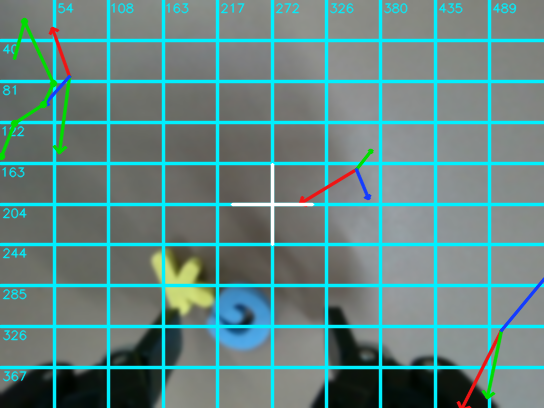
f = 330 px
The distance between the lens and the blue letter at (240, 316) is 0.16 meters.
